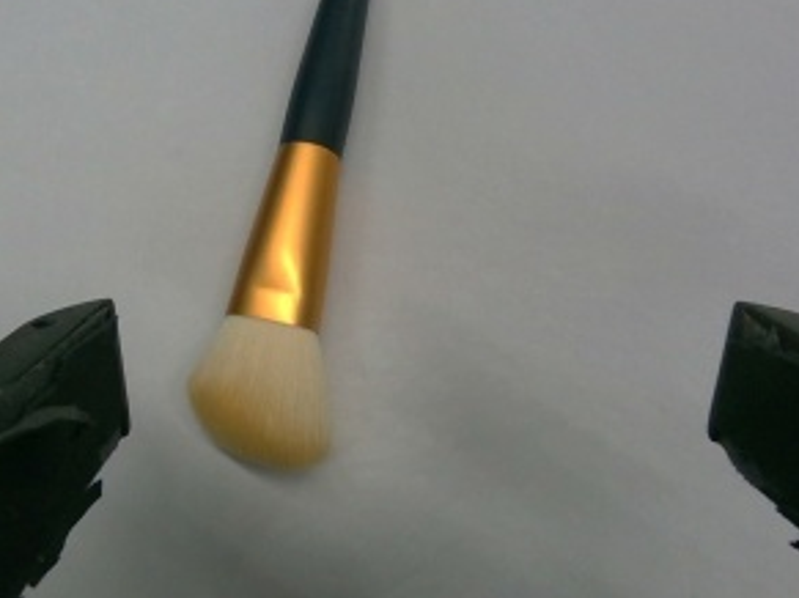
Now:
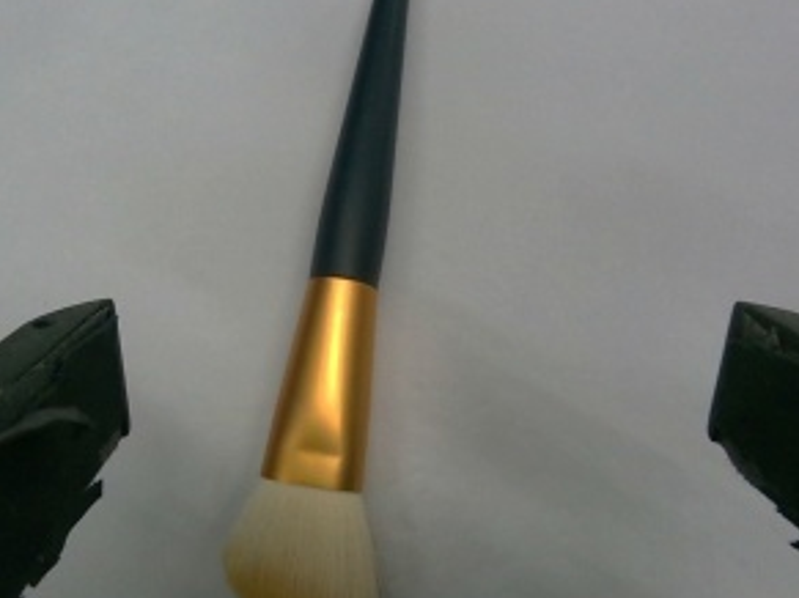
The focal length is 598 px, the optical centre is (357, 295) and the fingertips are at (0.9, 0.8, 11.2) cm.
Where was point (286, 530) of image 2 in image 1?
[250, 357]
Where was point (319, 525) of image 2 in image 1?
[278, 353]
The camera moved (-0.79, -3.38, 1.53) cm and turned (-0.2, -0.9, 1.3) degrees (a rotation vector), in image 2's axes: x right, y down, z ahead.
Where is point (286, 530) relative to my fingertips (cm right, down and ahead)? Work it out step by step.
Same point in image 1: (250, 357)
Lens distortion: small
Corrected for the turn = (250, 357) rotated by (0.2, 0.9, -1.3) degrees = (261, 357)
Parallax in y = 357 - 530 = -173 px
Pixels from centre = 357 - 295 = 62 px
Depth = (focal length * move down - pixels from centre * move ahead) / parallax = (598 * (-3.38) - 62 * 1.53) / (-173) = (-2021.24 - 94.86) / (-173) = -2116.1 / (-173) = 12.2 cm
Right of the camera = (x - centre x) * depth / focal length = (286 - 357) * 12.2 / 598 = -1.4 cm
Down from the camera = (y - centre y) * depth / focal length = (530 - 295) * 12.2 / 598 = 4.8 cm
From the fingertips = (right, down, depth) - fingertips = (-1.4, 4.8, 12.2) - (0.9, 0.8, 11.2) = (-2.3, 4.0, 1.0) cm
Between the fingers? no
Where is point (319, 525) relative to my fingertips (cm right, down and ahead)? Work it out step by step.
Same point in image 1: (278, 353)
Lens distortion: small
Corrected for the turn = (278, 353) rotated by (0.2, 0.9, -1.3) degrees = (289, 352)
Parallax in y = 352 - 525 = -173 px
Pixels from centre = 352 - 295 = 57 px
Depth = (focal length * move down - pixels from centre * move ahead) / parallax = (598 * (-3.38) - 57 * 1.53) / (-173) = (-2021.24 - 87.21) / (-173) = -2108.45 / (-173) = 12.2 cm
Right of the camera = (x - centre x) * depth / focal length = (319 - 357) * 12.2 / 598 = -0.8 cm
Down from the camera = (y - centre y) * depth / focal length = (525 - 295) * 12.2 / 598 = 4.7 cm
From the fingertips = (right, down, depth) - fingertips = (-0.8, 4.7, 12.2) - (0.9, 0.8, 11.2) = (-1.7, 3.9, 1.0) cm
Between the fingers? no
